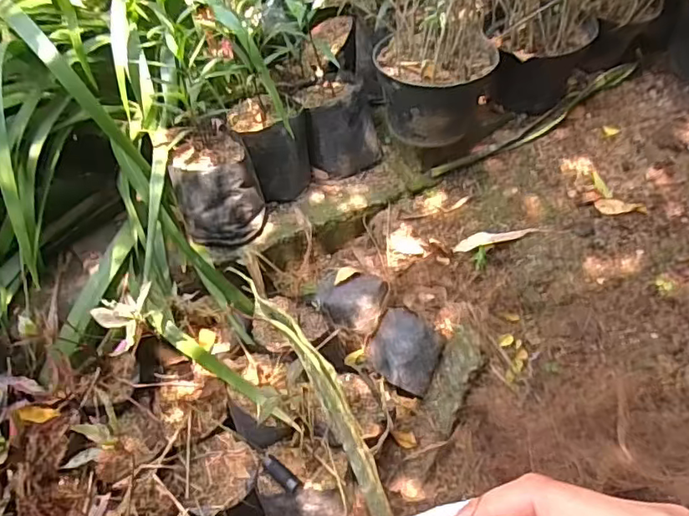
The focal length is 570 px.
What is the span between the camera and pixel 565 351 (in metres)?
0.811

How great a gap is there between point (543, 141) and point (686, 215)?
0.238m

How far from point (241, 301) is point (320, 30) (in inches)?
21.75

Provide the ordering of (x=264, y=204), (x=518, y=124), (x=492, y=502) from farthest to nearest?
(x=518, y=124)
(x=264, y=204)
(x=492, y=502)

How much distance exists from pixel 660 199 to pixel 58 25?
3.067 feet

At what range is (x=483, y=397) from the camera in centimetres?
81.2

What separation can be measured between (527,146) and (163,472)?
2.456ft

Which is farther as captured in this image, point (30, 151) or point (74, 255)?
point (74, 255)

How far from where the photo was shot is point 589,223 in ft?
2.845

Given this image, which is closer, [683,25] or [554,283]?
[554,283]

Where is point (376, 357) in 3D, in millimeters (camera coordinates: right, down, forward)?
(45, 142, 815)

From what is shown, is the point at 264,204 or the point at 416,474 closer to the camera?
the point at 416,474

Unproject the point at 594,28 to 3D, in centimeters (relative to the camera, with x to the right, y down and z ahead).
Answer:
(39.3, -36.2, 92.8)

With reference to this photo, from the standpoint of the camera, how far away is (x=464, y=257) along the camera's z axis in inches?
34.85

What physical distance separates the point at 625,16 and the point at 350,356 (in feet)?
2.345

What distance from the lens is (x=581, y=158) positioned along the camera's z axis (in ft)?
3.144

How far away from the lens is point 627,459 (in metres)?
0.670

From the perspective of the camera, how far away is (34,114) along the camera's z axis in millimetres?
727

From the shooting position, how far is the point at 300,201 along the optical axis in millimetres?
943

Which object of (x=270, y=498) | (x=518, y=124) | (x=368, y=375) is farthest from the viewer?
(x=518, y=124)

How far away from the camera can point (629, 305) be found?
0.804m

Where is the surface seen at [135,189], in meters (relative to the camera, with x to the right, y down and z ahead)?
(-0.298, -0.097, 0.791)

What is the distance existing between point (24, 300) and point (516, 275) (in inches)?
27.66
